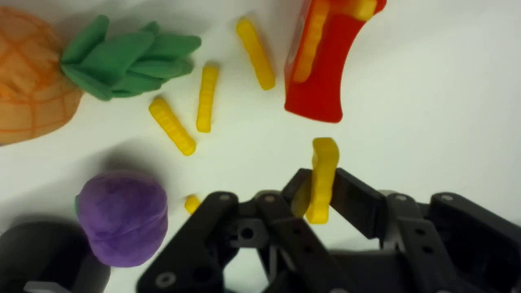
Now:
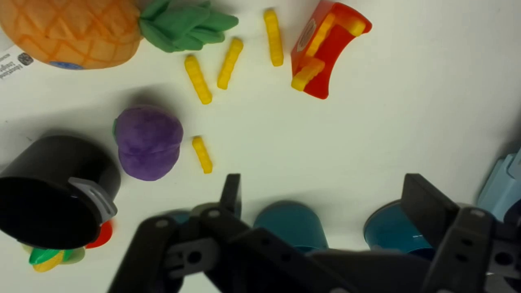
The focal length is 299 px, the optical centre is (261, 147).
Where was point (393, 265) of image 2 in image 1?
on the gripper
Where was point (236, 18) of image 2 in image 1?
[197, 38]
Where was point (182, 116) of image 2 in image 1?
[165, 175]
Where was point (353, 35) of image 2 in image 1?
[361, 20]
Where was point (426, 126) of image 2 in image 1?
[495, 127]
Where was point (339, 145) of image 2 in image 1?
[376, 174]
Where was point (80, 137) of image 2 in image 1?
[54, 220]
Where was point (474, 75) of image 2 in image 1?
out of view
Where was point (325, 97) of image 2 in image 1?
[338, 119]
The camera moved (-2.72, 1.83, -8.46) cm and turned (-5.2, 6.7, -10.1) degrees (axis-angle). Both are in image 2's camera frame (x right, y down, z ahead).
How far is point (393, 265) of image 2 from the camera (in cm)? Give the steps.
Same point in image 1: it moves with the camera, so can't triangulate
Depth by eye: about 9.0 cm
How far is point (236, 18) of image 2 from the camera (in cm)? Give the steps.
Same point in image 1: (197, 38)
Lens distortion: small
Corrected for the turn = (197, 38) rotated by (5.2, -6.7, 10.1) degrees = (180, -11)
Disparity in x = 180 - 236 = -56 px
Pixels from centre = 180 - 261 = -81 px
Depth = (focal length * move right - pixels from centre * move ahead) / disparity = (299 * (-2.72) - (-81) * (-8.46)) / (-56) = (-813.28 - 685.26) / (-56) = -1498.54 / (-56) = 26.8 cm
